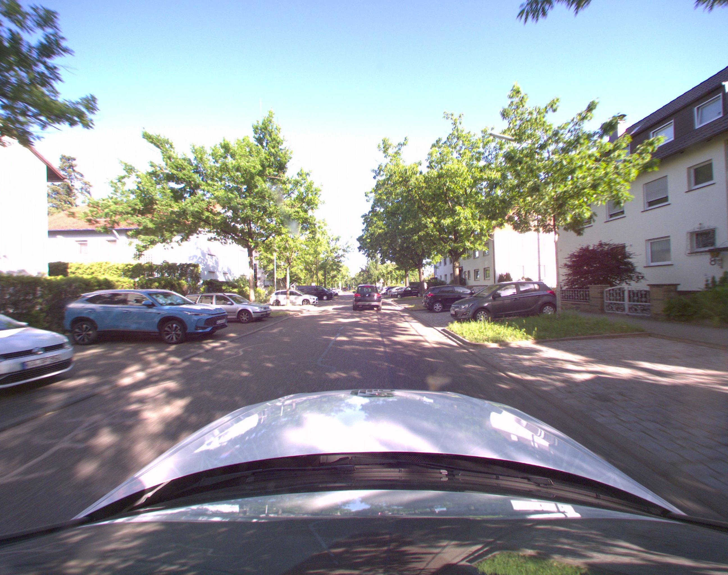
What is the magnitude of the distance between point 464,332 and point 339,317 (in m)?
7.14

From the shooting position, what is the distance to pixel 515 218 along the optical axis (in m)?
9.70

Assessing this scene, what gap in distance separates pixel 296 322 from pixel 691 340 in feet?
39.7

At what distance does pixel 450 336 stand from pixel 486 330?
1029mm

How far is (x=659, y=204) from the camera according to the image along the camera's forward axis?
13.0 meters

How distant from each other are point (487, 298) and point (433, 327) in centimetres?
226

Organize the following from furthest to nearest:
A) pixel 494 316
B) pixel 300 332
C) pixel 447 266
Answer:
pixel 447 266 > pixel 494 316 > pixel 300 332

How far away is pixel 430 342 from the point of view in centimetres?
739

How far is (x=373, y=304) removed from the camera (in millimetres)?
16447

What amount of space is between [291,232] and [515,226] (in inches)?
682

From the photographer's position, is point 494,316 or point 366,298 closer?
point 494,316

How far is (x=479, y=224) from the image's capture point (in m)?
15.5

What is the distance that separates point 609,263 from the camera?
12.1 metres

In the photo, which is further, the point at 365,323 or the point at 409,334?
the point at 365,323

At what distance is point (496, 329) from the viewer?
7863mm

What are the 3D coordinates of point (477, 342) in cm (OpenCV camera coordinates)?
(273, 139, 686)

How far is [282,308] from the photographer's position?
20.2m

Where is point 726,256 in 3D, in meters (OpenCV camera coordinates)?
(13.88, -1.13, 10.57)

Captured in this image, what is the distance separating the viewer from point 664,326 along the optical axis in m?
7.17

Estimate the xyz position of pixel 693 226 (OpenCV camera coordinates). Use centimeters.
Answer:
(1384, -251, 1162)

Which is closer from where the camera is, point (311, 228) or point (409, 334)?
point (409, 334)

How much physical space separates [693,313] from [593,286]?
3.45 metres

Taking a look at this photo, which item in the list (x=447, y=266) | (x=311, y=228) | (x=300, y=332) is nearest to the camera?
(x=300, y=332)
